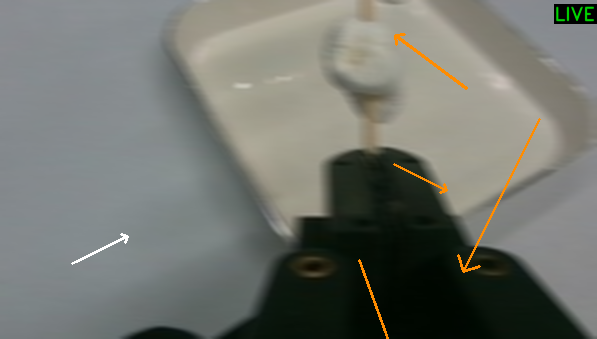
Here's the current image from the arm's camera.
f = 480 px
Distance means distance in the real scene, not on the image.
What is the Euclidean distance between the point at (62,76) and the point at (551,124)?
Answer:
22.1 cm.
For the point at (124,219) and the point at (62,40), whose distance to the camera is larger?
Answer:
The point at (62,40).
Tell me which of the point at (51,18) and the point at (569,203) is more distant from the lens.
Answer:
The point at (51,18).
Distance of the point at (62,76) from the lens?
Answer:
21.8 cm.
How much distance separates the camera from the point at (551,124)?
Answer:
21.2 cm.
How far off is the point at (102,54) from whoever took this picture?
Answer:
22.7 cm.
